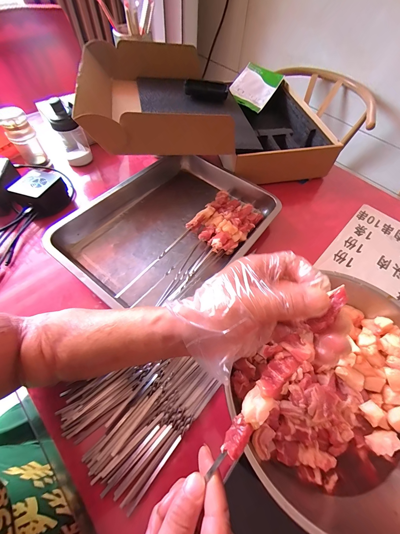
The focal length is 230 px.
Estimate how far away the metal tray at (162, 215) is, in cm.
45.8
